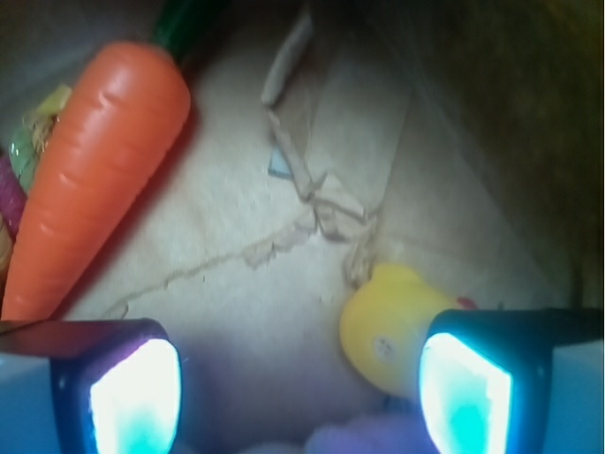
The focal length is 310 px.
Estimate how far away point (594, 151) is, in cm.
7.7
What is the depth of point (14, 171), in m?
0.09
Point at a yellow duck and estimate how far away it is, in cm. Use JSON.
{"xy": [388, 317], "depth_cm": 8.4}
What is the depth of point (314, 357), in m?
0.09
